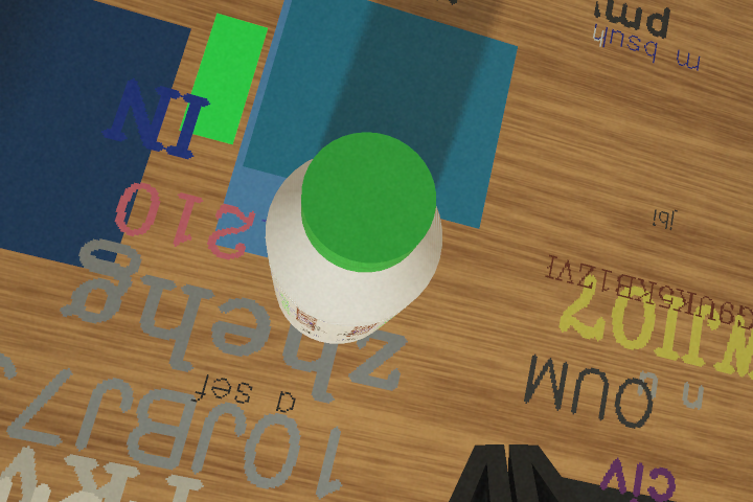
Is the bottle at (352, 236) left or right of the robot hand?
Left.
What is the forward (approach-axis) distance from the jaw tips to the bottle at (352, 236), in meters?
0.049 meters.
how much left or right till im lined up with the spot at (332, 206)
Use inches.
1.4 inches left.
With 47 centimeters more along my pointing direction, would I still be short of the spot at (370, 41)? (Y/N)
N.
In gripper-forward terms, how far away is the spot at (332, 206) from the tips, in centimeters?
5.1 centimeters.
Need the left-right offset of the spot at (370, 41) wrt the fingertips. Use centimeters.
4.2 centimeters left.
